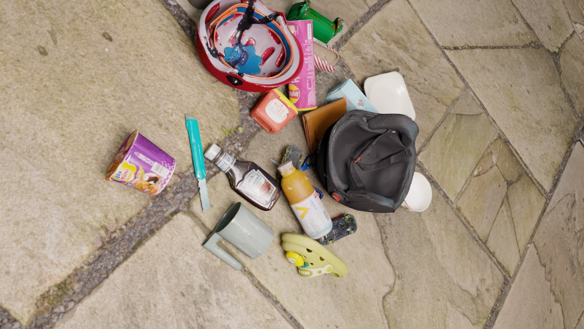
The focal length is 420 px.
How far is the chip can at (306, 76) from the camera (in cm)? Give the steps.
Edge pixels: (298, 20), (303, 111)
Actual span parallel to the image plane ≈ 22.0 cm
Apparent span = √((303 − 298)² + (111 − 20)²) = 91 px
Distance = focal length × actual span / apparent span = 420 × 22.0 / 91 = 101.5 cm
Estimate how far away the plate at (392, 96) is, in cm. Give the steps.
Edge pixels: (396, 71), (413, 120)
Actual span parallel to the image plane ≈ 15.1 cm
Apparent span = √((413 − 396)² + (120 − 71)²) = 52 px
Distance = focal length × actual span / apparent span = 420 × 15.1 / 52 = 122.0 cm
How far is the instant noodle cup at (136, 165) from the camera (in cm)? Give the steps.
Edge pixels: (117, 151), (165, 185)
Actual span parallel to the image plane ≈ 11.7 cm
Apparent span = √((165 − 117)² + (185 − 151)²) = 59 px
Distance = focal length × actual span / apparent span = 420 × 11.7 / 59 = 83.3 cm
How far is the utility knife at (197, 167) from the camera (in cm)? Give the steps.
Edge pixels: (189, 114), (207, 209)
Actual span parallel to the image plane ≈ 21.4 cm
Apparent span = √((207 − 189)² + (209 − 114)²) = 97 px
Distance = focal length × actual span / apparent span = 420 × 21.4 / 97 = 92.7 cm
